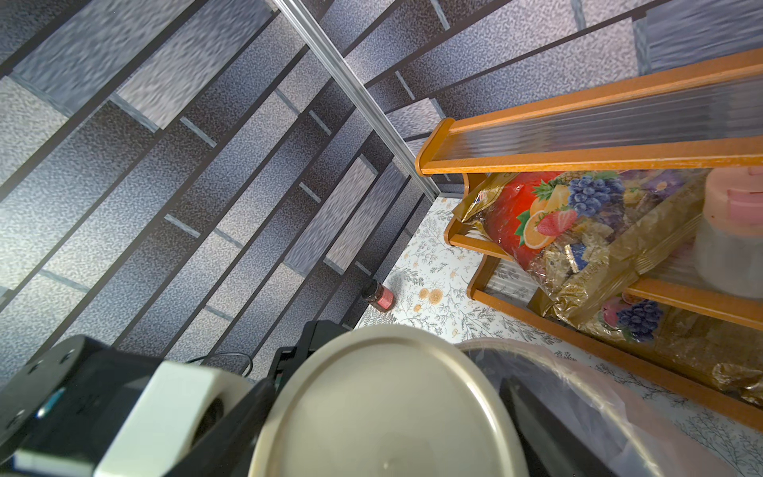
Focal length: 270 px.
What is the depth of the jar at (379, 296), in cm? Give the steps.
True size ≈ 9.1 cm
Edges: (364, 286), (393, 306)
Size in the image = √((393 - 364)² + (306 - 286)²) = 35 px
Depth = focal length · true size / size in the image = 270 · 9.1 / 35 = 70.2 cm
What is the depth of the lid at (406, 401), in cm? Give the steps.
True size ≈ 6.9 cm
Edges: (275, 401), (500, 401)
Size in the image = 500 - 275 = 225 px
Depth = focal length · true size / size in the image = 270 · 6.9 / 225 = 8.3 cm
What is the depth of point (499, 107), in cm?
52.4
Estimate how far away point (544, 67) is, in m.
0.420
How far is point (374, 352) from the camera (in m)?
0.090
